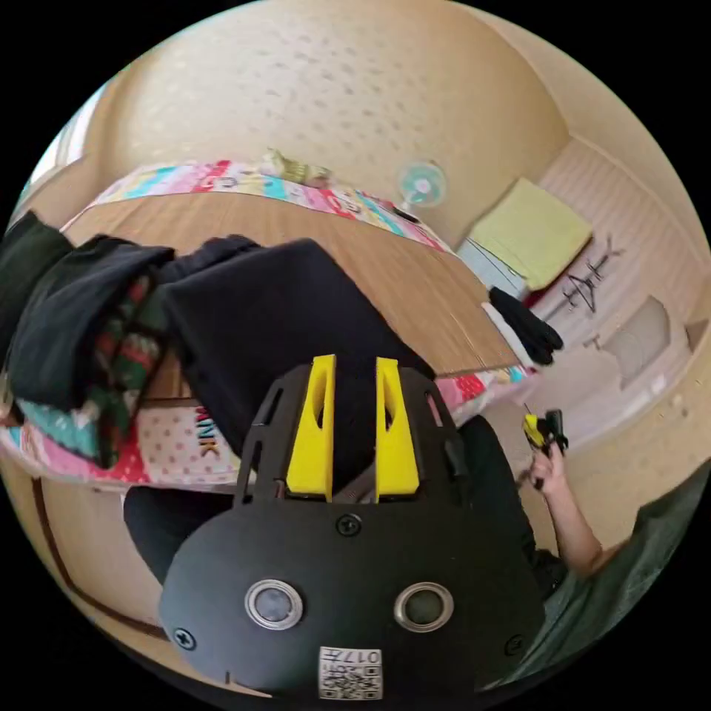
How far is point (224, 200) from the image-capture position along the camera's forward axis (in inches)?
21.90

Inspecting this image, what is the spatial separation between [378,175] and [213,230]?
1.564 m

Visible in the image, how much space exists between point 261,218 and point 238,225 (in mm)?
103

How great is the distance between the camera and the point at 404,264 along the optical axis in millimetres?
761

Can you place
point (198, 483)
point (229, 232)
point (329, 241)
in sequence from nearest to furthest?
point (198, 483) → point (229, 232) → point (329, 241)

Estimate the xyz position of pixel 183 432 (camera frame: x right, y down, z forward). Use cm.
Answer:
(-22.1, 8.9, 19.7)

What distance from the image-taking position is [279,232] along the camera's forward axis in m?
0.545

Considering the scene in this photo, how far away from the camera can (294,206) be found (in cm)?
72.7

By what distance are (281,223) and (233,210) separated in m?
0.189

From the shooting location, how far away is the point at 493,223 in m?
1.710

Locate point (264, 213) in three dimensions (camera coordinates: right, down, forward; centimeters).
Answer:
(-34.0, -52.6, 58.9)

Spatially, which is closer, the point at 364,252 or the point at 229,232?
the point at 229,232

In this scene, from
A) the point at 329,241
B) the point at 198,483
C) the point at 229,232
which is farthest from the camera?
the point at 329,241

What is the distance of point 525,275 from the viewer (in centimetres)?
158.5

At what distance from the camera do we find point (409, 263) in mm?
800

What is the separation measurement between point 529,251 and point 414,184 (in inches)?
53.61

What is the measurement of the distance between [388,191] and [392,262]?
1327 millimetres

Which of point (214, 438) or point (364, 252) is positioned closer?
point (214, 438)

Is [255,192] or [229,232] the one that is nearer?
[229,232]

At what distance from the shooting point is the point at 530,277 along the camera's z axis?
1.552 meters

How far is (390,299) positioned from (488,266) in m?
2.033

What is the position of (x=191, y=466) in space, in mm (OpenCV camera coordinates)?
(-203, 126, 184)

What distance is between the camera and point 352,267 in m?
0.577
